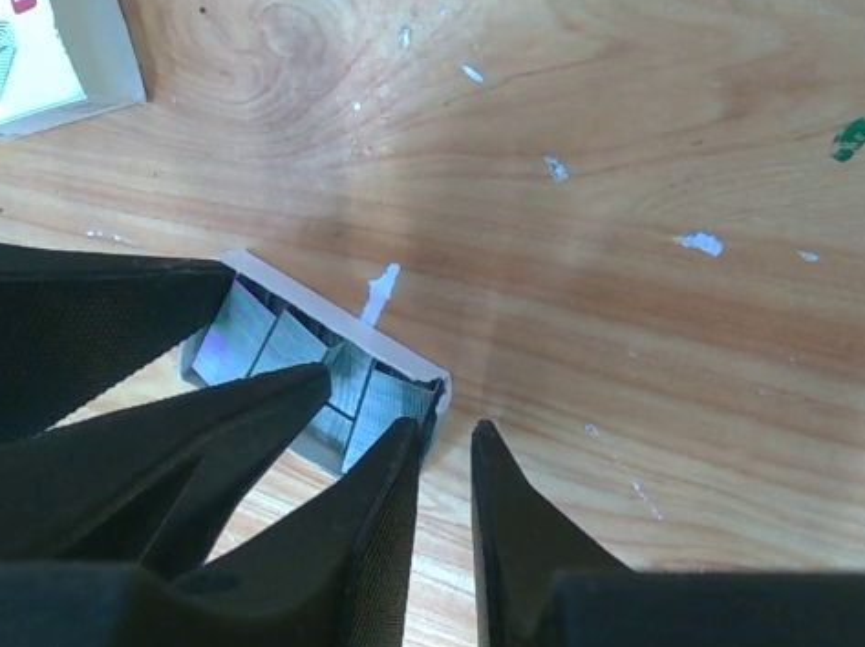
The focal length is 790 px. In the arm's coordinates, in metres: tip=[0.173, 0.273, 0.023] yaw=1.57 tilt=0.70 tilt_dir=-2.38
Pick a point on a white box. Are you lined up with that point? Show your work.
White box: at (11, 30)
Going straight down, the gripper lands at: (459, 423)
Offset right in the image ≈ -0.096 m
Offset up in the image ≈ 0.072 m
Image right, in the arm's axes = (cos(yaw), sin(yaw)) = (cos(1.57), sin(1.57)) = (0.001, 1.000)
Image up, in the arm's axes = (-sin(yaw), cos(yaw)) = (-1.000, 0.001)
Move = offset right × image right + offset up × image up = -0.096 × (0.001, 1.000) + 0.072 × (-1.000, 0.001) = (-0.072, -0.096) m
Goal = tip + move = (0.173, 0.273) + (-0.072, -0.096) = (0.101, 0.177) m
Length of the move = √((-0.072)² + (-0.096)²) = 0.120 m
Lined up (within 0.02 m)? 0.120 ≥ 0.02, so no
